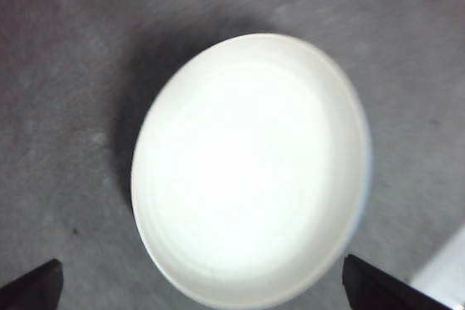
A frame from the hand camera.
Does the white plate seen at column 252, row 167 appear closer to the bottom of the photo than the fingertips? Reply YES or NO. NO
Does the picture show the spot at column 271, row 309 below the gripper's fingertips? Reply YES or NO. YES
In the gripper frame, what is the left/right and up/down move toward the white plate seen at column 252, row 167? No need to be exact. Right 39 mm, down 31 mm
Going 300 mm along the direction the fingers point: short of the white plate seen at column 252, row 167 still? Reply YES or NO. NO
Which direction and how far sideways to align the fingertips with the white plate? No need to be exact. Right 39 mm
